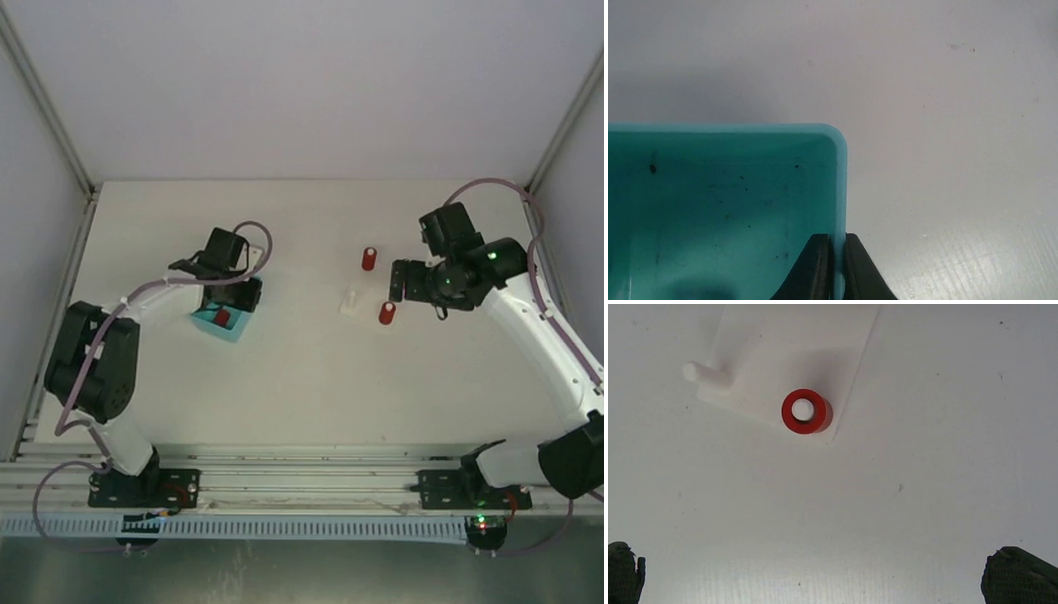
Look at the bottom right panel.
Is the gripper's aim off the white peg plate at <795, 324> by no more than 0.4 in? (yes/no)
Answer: no
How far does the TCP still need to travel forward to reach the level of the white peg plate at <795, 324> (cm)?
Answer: 24.1 cm in the pointing direction.
